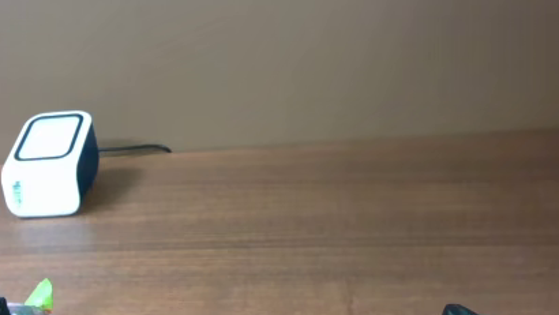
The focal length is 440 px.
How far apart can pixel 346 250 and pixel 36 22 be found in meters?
0.473

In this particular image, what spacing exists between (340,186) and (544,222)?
197 mm

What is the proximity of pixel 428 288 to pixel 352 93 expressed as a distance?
0.997 feet

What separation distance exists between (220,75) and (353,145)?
8.10 inches

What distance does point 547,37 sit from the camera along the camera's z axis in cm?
58.7

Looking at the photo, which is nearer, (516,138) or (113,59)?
(113,59)

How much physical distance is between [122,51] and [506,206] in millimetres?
482

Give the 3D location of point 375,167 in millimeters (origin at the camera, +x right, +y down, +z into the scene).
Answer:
(116, 12, 564)

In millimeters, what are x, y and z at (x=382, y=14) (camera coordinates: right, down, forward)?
(123, -175, 561)

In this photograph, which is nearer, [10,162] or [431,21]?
[10,162]

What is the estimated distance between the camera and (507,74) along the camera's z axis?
23.87 inches

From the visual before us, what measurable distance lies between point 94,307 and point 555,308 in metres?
0.356

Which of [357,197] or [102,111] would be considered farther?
[102,111]

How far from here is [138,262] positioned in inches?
15.92

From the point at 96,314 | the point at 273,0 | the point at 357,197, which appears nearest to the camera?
the point at 96,314

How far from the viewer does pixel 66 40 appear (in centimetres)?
55.0

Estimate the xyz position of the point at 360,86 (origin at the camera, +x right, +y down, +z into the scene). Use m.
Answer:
(0.104, -0.094, 0.603)

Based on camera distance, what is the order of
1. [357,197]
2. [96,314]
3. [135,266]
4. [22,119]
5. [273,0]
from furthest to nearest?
[22,119], [273,0], [357,197], [135,266], [96,314]

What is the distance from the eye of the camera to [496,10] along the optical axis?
0.568 m

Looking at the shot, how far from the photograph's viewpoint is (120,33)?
0.551m

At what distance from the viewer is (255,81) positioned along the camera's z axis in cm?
59.1

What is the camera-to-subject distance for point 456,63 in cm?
59.6

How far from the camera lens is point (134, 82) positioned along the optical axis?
0.582 meters
